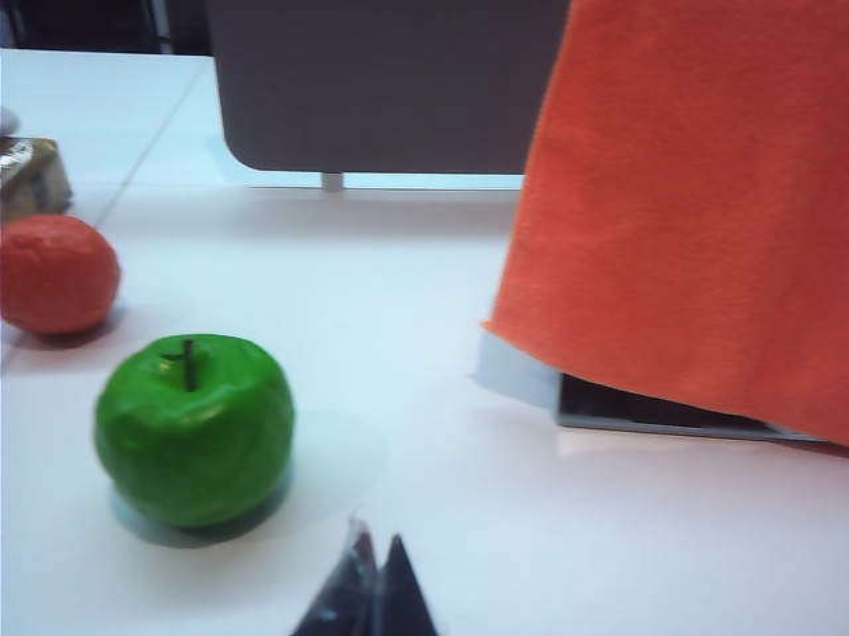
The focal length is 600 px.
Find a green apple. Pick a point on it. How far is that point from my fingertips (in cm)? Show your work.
Where the fingertips would meet: pixel (376, 560), depth ≈ 9.5 cm
Green apple: pixel (195, 427), depth ≈ 22.4 cm
Ahead = object depth − fingertip depth = 22.4 − 9.5 = 12.9 cm
Right of the fingertips ≈ -8.0 cm
Down from the fingertips ≈ 0.2 cm
Total distance = √(ahead² + right² + down²) = √(12.9² + (-8.0)² + 0.2²) = 15.2 cm
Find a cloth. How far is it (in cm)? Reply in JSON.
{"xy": [690, 225], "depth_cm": 30.7}
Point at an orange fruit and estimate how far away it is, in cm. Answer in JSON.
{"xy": [53, 273], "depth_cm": 33.8}
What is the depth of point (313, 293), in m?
0.445
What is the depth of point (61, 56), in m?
1.067
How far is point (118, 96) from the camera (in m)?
0.866
